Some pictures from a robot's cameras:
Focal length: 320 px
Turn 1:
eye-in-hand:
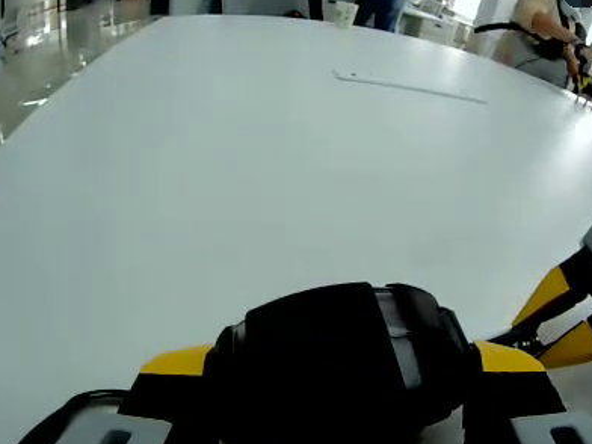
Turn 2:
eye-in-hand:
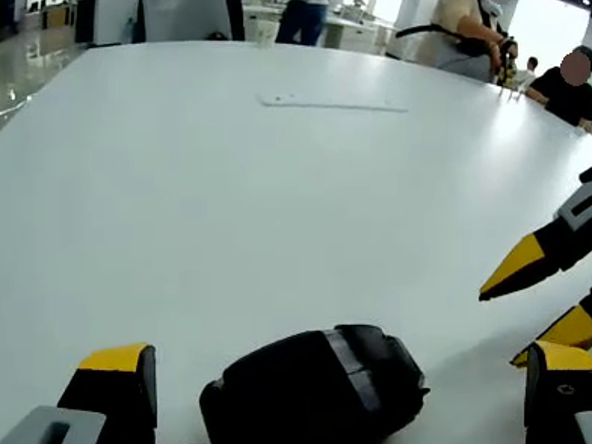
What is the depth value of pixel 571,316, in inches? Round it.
4 inches

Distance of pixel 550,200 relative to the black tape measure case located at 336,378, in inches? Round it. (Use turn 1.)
14 inches

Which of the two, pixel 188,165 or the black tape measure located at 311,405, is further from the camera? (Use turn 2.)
pixel 188,165

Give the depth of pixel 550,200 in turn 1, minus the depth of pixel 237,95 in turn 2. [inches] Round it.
-9 inches

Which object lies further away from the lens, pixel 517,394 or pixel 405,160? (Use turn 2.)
pixel 405,160

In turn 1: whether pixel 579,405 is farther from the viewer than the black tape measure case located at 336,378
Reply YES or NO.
YES

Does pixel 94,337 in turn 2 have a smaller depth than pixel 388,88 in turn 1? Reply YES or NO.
YES

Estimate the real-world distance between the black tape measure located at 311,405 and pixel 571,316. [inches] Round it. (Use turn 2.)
5 inches

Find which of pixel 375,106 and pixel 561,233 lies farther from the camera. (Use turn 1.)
pixel 375,106

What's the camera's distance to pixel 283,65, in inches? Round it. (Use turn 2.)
29 inches

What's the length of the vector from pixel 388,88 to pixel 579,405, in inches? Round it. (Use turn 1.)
19 inches

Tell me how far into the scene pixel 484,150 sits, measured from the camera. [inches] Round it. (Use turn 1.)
14 inches

